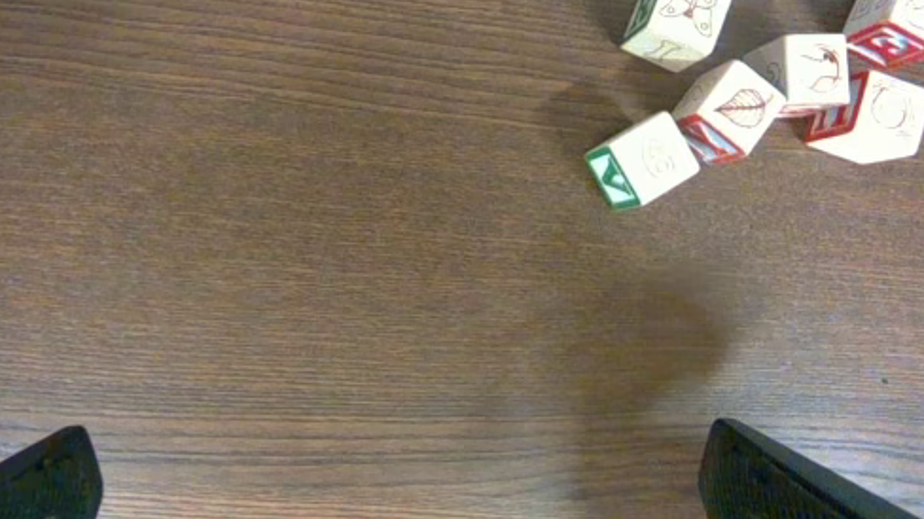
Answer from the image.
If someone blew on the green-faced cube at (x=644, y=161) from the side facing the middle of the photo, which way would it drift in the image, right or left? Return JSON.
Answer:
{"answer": "right"}
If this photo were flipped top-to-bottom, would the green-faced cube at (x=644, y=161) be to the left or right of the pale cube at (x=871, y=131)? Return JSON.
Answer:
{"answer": "left"}
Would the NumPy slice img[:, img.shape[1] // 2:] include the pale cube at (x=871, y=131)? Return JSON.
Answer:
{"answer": "yes"}
